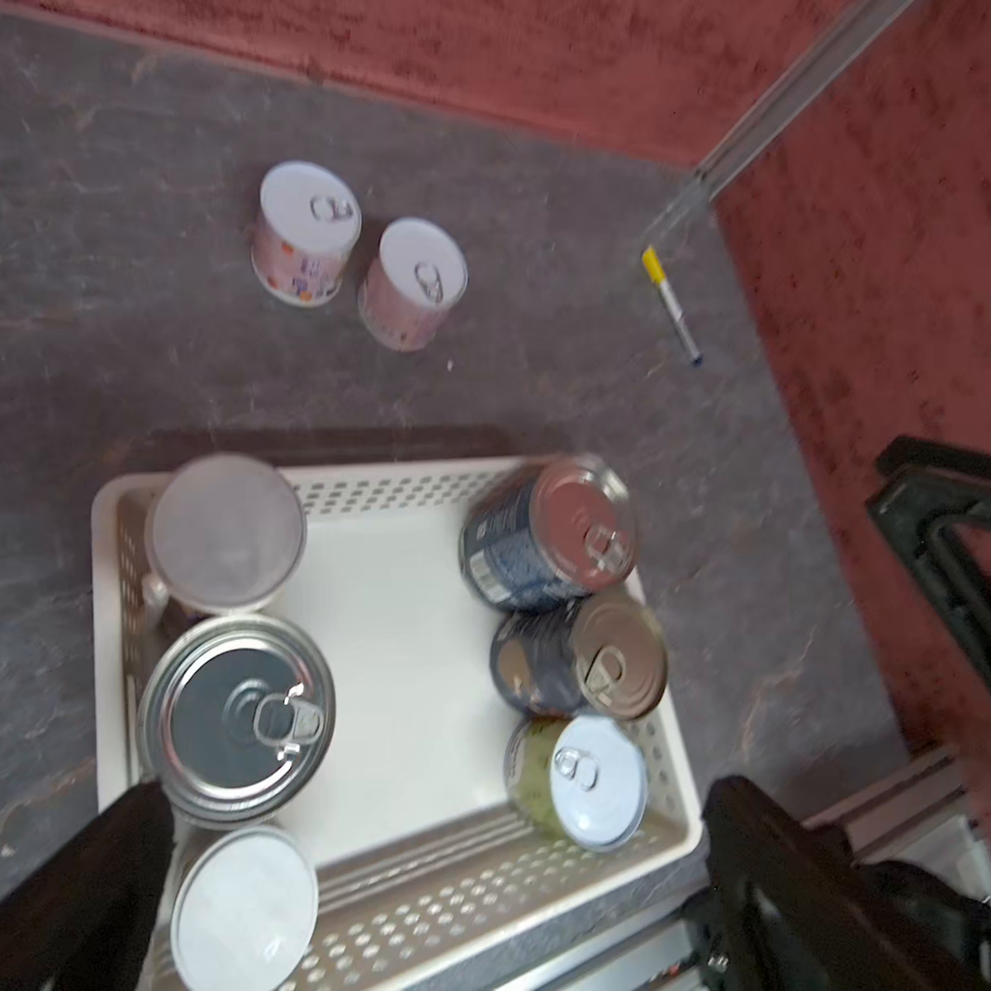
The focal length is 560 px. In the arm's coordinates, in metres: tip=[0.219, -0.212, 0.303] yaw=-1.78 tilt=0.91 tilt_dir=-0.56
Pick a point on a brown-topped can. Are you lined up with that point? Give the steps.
Brown-topped can: pixel (619, 655)
Spot straight below the gripper: (274, 753)
Error right in the picture ≈ 0.206 m
Error up in the picture ≈ 0.047 m
Picture right, in the arm's axes = (cos(yaw), sin(yaw)) = (cos(-1.78), sin(-1.78)) = (-0.208, -0.978)
Picture up, in the arm's axes = (-sin(yaw), cos(yaw)) = (0.978, -0.208)
Move = error right · picture right + error up · picture up = 0.206 · (-0.208, -0.978) + 0.047 · (0.978, -0.208) = (0.003, -0.211) m
Goal = tip + move = (0.219, -0.212) + (0.003, -0.211) = (0.222, -0.423) m
Length of the move = √(0.003² + (-0.211)²) = 0.211 m
Lined up (within 0.02 m)? 0.211 ≥ 0.02, so no
